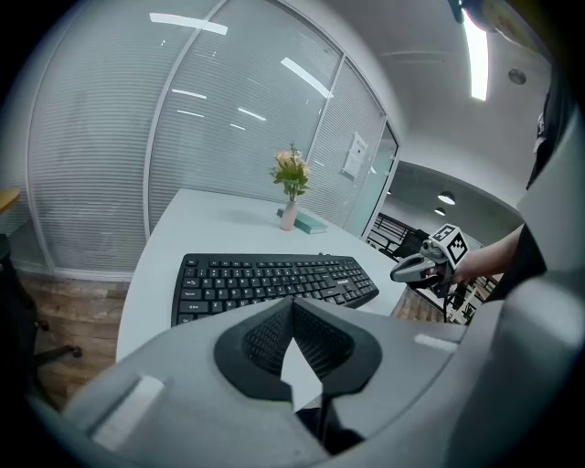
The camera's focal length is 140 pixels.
Compute the depth of the keyboard at (x=271, y=281) in camera coordinates. Measure in metres. No need to be exact.
0.23m.
From pixel (x=233, y=245), how far is the keyboard at (x=271, y=281), in metres? No need to be exact.
0.18m.
Between pixel (x=416, y=287) and pixel (x=335, y=292), how far is it, in metres? No need to be exact.
0.20m.
distance from camera to pixel (x=268, y=293), in metres? No need to be exact.
0.21m.
Answer this for the image: pixel (x=335, y=292) closer to the camera than pixel (x=290, y=164)? Reply YES or NO.
YES.
Does pixel (x=416, y=287) lie farther from the camera than pixel (x=271, y=328)? Reply YES or NO.
YES.
I'd like the distance from the camera to pixel (x=233, y=245). Measure in metres. No need to be exact.
0.35m.
At what distance from the camera does pixel (x=249, y=285) appear, in metres? No need to be exact.
0.21m.
